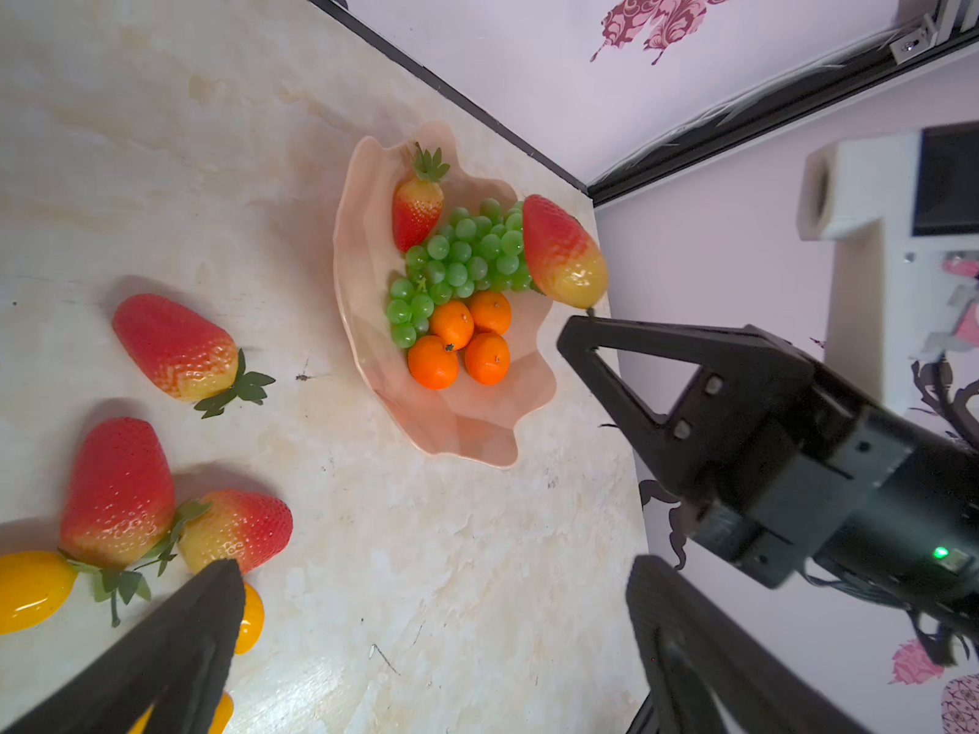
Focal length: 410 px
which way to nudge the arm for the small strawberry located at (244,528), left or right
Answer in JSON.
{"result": "left"}
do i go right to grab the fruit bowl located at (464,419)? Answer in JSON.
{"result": true}
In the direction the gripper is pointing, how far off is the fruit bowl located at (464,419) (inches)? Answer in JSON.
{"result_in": 8.5}
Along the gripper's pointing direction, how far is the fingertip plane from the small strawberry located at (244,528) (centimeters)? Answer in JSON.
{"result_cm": 8.4}
